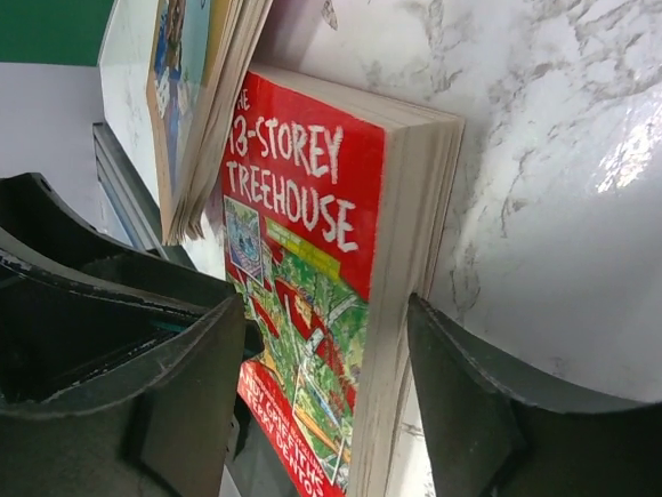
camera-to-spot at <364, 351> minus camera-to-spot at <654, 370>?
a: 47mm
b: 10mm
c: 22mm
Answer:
a
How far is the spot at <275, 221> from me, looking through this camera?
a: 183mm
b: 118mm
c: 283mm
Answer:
a
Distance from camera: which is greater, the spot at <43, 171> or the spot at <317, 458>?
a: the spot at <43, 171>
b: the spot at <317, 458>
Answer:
a
